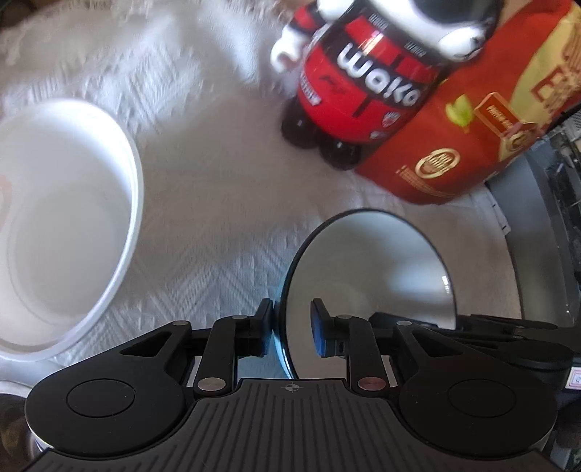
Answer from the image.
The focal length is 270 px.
Q1. Say the depth of the spot at pixel (480, 277). [cm]
A1. Estimated at 30.5 cm.

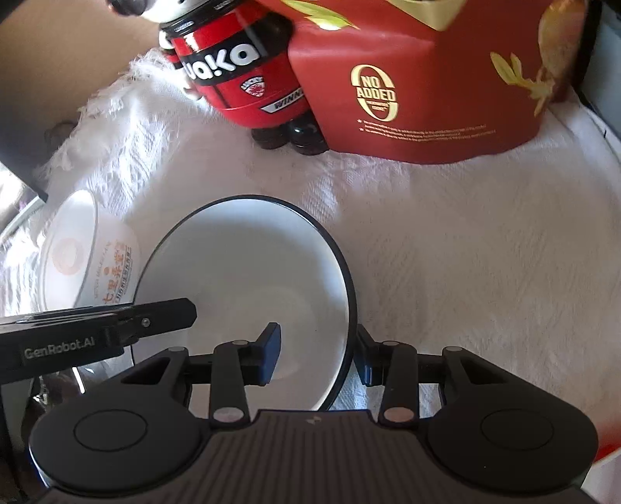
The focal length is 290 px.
Q2. Say the depth of the spot at pixel (506, 310). [cm]
A2. Estimated at 15.4 cm.

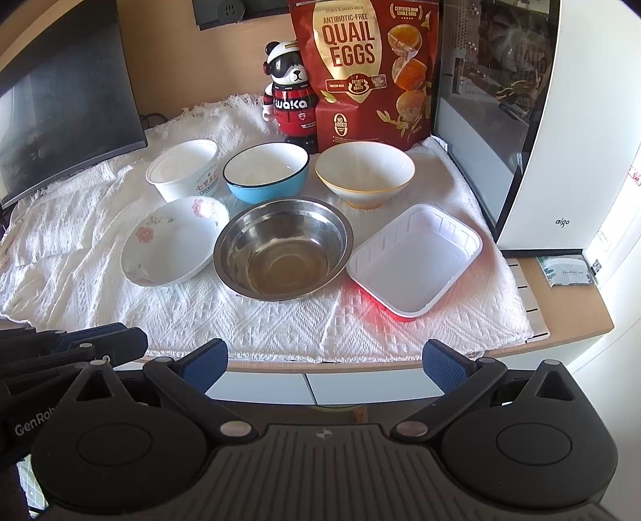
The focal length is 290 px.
Q3. Say the depth of the spot at pixel (317, 115). [cm]
A3. Estimated at 51.3 cm.

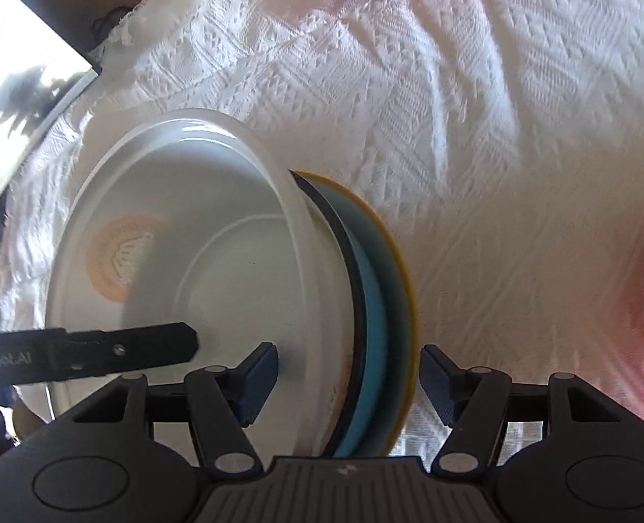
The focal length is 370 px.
Q4. Say the depth of the spot at pixel (603, 370). [cm]
A4. Estimated at 12.7 cm.

